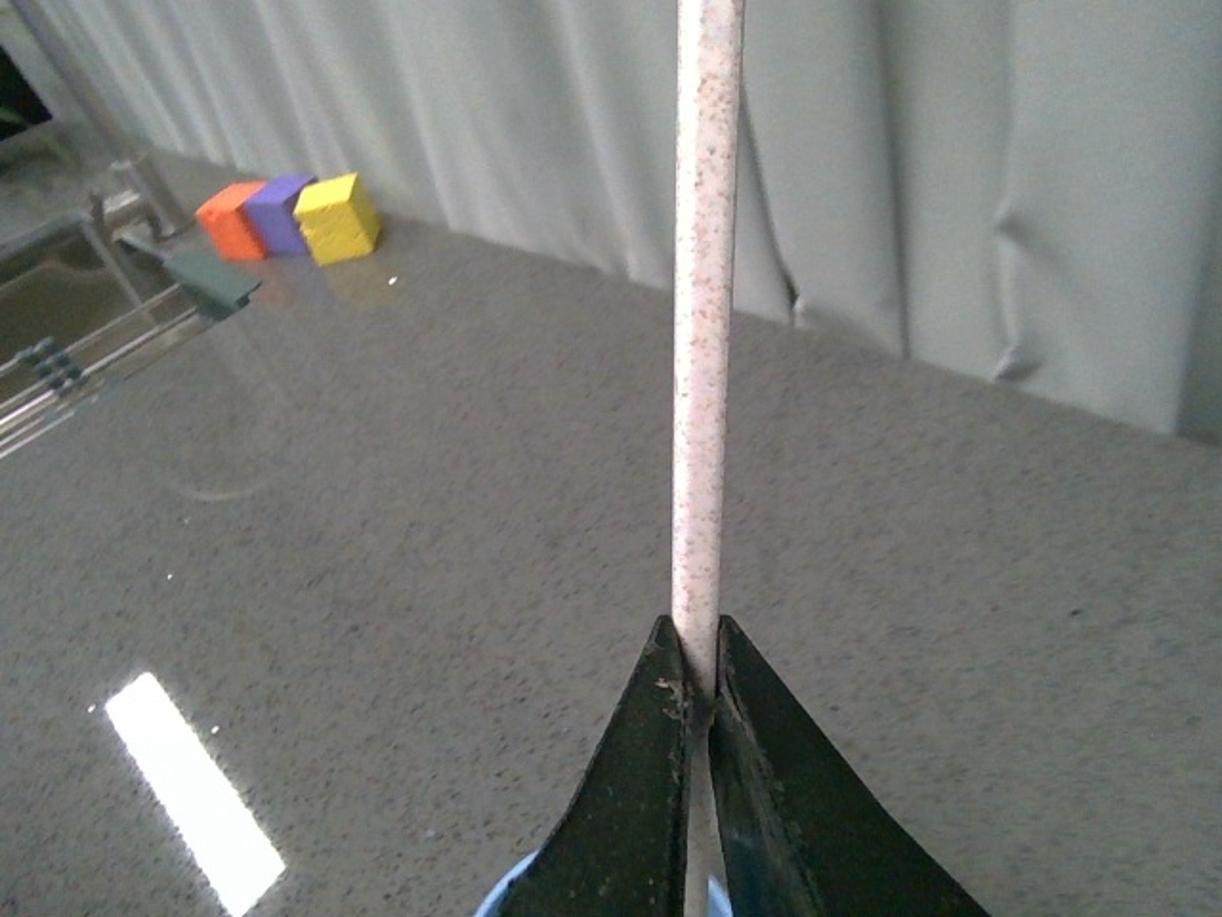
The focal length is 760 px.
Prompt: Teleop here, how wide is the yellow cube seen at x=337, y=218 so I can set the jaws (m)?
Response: 0.072

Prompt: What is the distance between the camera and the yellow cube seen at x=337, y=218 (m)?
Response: 0.748

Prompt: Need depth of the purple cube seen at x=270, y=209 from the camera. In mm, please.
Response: 775

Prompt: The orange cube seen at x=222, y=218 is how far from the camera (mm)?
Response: 803

